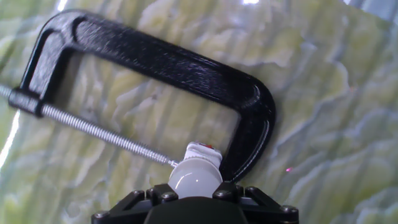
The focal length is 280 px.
If you stretched a string from the black C-clamp at pixel <168, 59> straight to the steel screw at pixel <93, 127>, how long would it be?
Answer: 0.116 meters
Does the black C-clamp at pixel <168, 59> lie beyond 0.19 meters of the camera? (Y/N)
Answer: Y
depth check: the light bulb at pixel <196, 172> beyond the steel screw at pixel <93, 127>? (Y/N)
Answer: N
